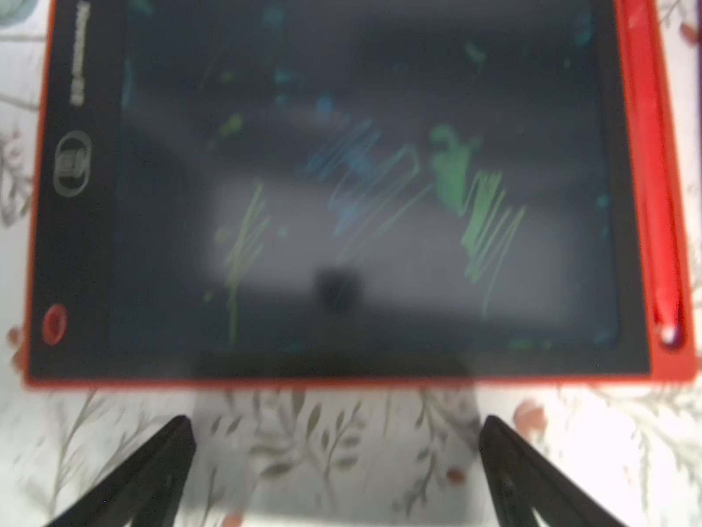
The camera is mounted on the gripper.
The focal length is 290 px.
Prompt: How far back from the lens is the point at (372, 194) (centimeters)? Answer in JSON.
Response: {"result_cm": 10.2}

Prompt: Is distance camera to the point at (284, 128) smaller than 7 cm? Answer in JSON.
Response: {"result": false}

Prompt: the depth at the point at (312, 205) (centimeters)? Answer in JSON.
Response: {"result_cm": 10.0}

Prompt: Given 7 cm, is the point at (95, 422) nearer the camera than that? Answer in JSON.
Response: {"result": false}

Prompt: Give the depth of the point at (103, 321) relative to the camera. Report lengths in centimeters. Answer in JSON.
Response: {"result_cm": 9.3}

